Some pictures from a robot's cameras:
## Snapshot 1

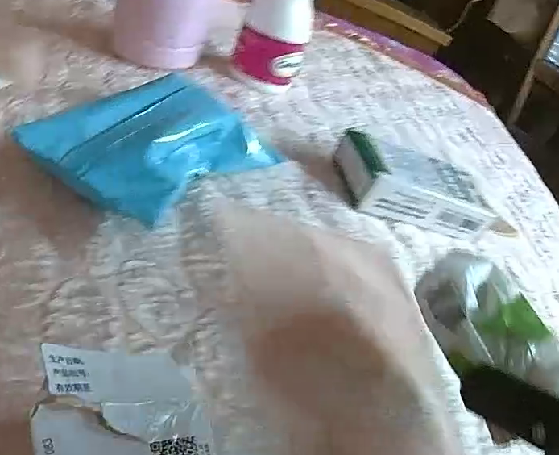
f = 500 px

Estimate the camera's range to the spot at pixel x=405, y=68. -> 614 millimetres
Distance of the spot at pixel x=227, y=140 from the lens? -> 257 millimetres
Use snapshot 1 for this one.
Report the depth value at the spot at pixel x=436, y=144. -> 446 millimetres
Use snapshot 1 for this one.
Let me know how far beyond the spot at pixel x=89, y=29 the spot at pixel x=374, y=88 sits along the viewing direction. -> 119 millimetres
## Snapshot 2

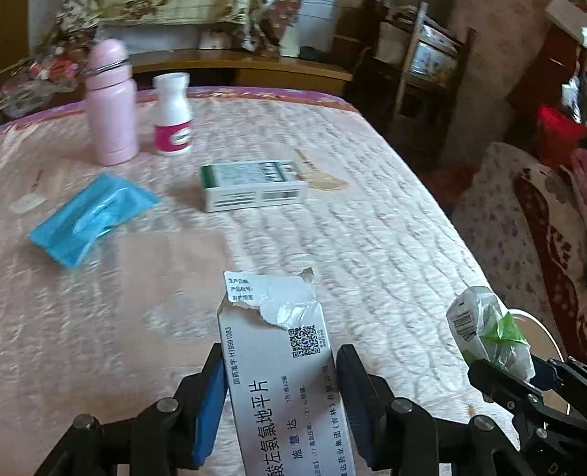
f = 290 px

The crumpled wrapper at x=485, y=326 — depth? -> 141 millimetres
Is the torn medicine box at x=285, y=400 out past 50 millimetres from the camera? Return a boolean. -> True
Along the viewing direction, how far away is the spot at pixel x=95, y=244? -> 228 millimetres
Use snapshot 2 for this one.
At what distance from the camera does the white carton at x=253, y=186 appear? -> 278 millimetres
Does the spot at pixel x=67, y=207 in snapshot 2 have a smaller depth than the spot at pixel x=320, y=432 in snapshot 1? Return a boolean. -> False
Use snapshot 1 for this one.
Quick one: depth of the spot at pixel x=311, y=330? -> 210 millimetres
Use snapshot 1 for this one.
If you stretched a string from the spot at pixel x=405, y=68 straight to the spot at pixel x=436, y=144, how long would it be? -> 212 millimetres
